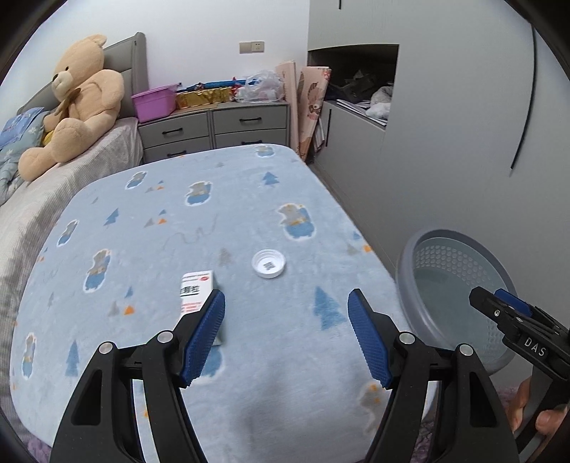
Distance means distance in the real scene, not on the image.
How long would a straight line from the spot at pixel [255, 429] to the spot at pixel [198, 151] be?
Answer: 135.4 centimeters
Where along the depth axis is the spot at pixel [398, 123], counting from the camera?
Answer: 61.0 centimeters
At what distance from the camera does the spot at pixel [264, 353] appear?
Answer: 20.1 centimeters
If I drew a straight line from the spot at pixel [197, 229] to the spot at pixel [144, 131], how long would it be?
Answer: 112.7 centimeters
